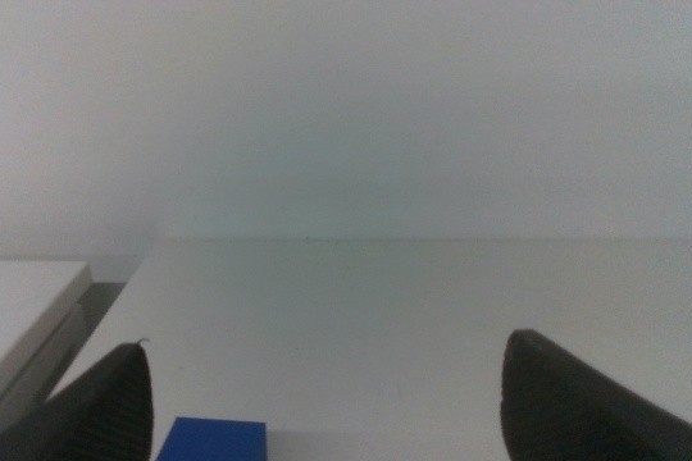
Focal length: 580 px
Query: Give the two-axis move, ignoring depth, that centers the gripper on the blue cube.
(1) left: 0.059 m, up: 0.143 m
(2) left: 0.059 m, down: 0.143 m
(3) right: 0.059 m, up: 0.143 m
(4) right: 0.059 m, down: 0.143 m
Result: (2) left: 0.059 m, down: 0.143 m
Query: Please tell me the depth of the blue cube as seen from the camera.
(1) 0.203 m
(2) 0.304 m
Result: (2) 0.304 m
